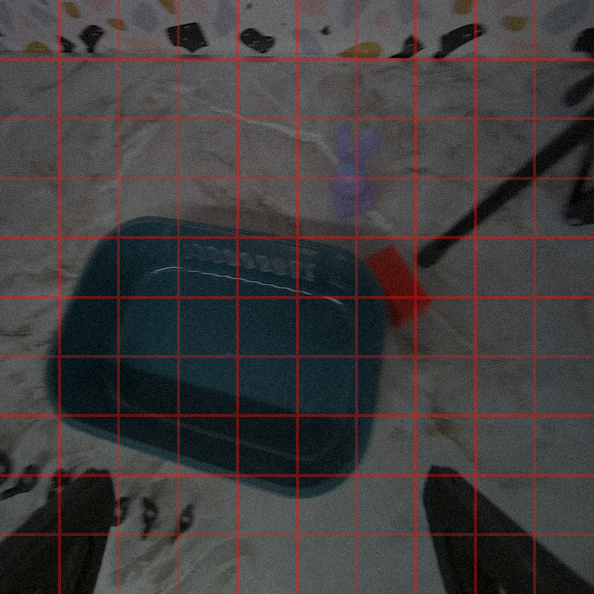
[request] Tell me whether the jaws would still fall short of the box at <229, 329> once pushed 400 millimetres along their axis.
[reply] no
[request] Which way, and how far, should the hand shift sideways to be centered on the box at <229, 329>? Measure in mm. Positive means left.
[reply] +40
